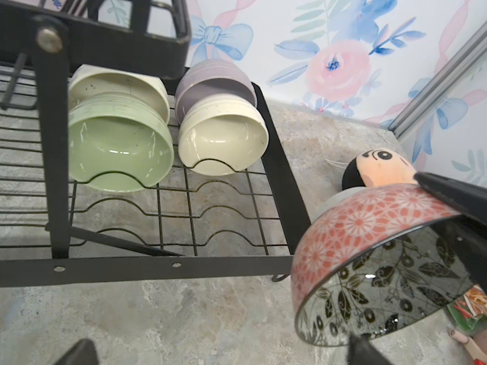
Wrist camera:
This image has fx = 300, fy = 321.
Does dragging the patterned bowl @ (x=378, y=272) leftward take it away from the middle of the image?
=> no
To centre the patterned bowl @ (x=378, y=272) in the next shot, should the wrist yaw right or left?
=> right
